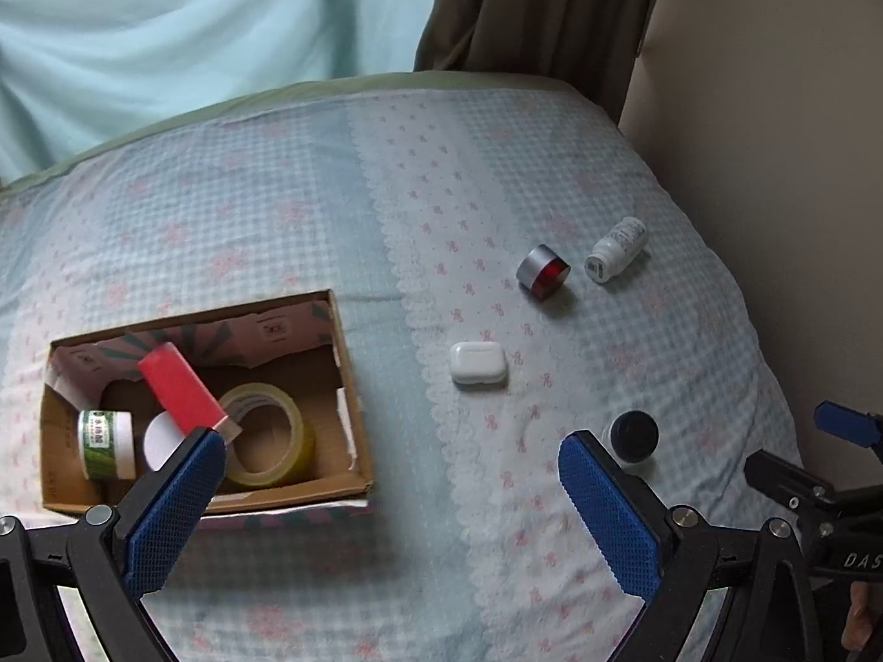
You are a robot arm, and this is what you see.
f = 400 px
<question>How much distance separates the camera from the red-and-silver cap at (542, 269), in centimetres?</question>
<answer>41.4 centimetres</answer>
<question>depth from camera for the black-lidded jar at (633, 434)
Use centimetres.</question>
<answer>32.7 centimetres</answer>
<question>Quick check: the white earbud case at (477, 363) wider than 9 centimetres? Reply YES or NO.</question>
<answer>NO</answer>
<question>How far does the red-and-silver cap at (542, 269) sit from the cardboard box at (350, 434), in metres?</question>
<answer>0.271 metres</answer>
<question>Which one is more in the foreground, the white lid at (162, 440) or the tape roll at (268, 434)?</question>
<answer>The white lid</answer>
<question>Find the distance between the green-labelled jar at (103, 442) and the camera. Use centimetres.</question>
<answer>28.2 centimetres</answer>
